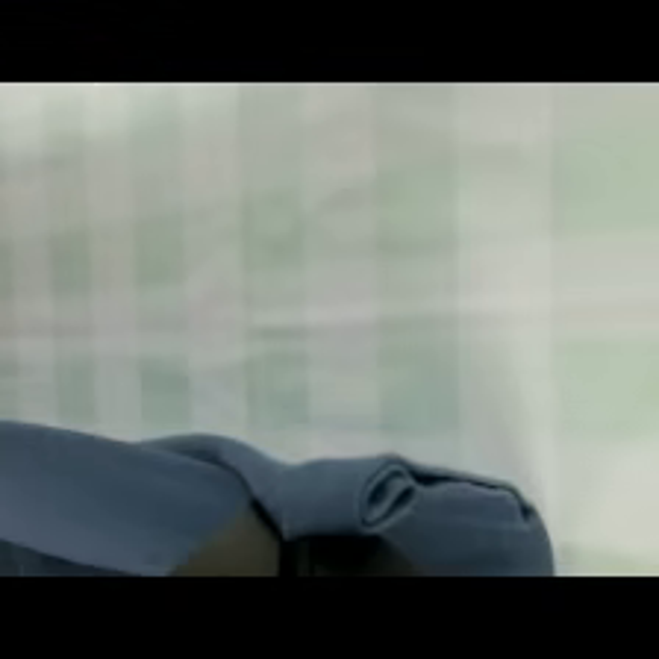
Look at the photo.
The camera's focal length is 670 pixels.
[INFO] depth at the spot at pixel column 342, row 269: 13 inches.
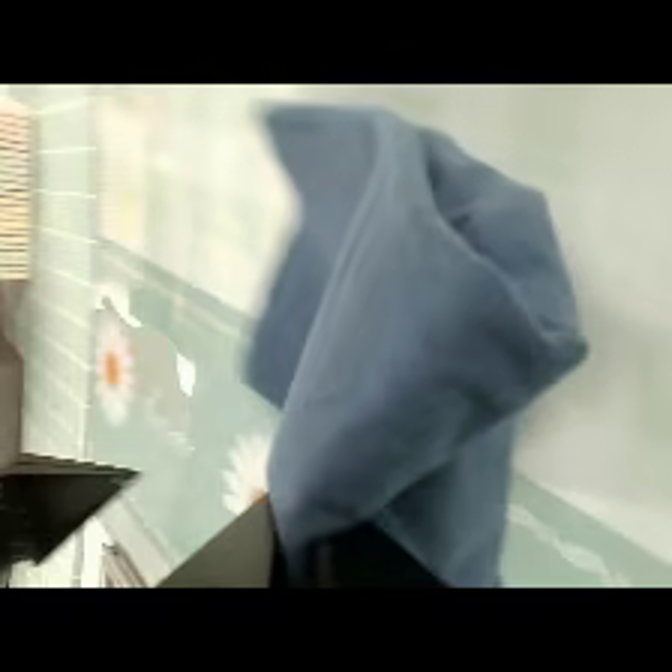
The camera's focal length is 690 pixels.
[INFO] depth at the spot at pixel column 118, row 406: 30 inches.
